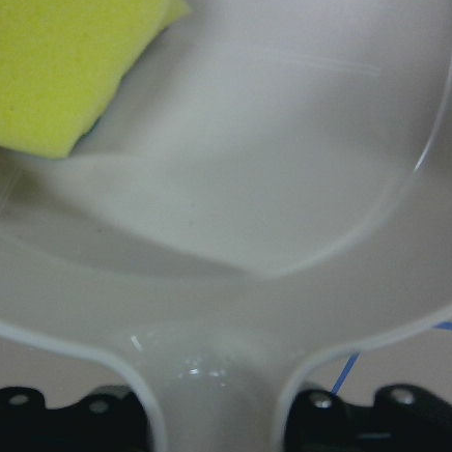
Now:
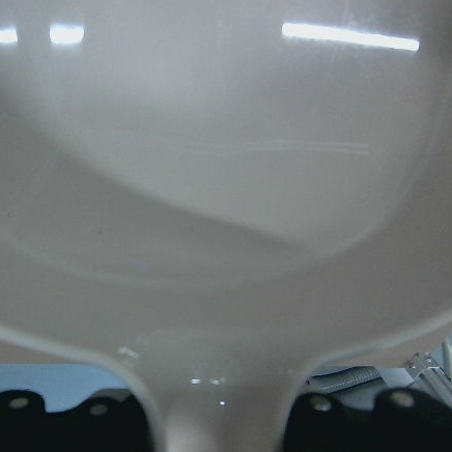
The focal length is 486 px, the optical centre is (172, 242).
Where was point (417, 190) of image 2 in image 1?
[424, 284]
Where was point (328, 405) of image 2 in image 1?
on the gripper
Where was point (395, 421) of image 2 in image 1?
on the gripper
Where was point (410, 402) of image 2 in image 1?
on the gripper
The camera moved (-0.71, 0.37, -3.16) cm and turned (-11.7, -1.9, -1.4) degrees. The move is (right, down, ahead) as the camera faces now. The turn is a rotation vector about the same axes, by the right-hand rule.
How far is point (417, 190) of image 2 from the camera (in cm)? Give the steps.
Same point in image 1: (424, 284)
Lens distortion: small
Corrected for the turn = (424, 284) rotated by (11.7, 1.9, 1.4) degrees = (445, 191)
Parallax in x = 445 − 417 = 28 px
Pixels from centre = 445 − 172 = 273 px
Depth = (focal length × move right − pixels from centre × move ahead) / parallax = (486 × (-0.71) − 273 × (-3.16)) / 28 = (-345.06 − (-862.68)) / 28 = 517.62 / 28 = 18.5 cm
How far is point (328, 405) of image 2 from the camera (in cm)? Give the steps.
Same point in image 1: it moves with the camera, so can't triangulate
Estimated depth ≈ 10.4 cm
